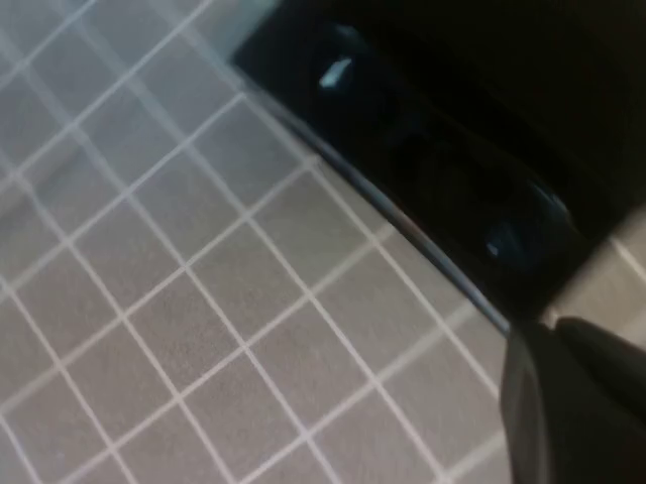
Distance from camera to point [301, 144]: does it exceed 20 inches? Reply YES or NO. NO
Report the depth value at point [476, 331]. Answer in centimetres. roughly 28.0 centimetres
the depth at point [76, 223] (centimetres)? roughly 32.5 centimetres
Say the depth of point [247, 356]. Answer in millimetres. roughly 298 millimetres
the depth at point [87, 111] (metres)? roughly 0.333 metres
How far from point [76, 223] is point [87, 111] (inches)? roughly 2.4 inches
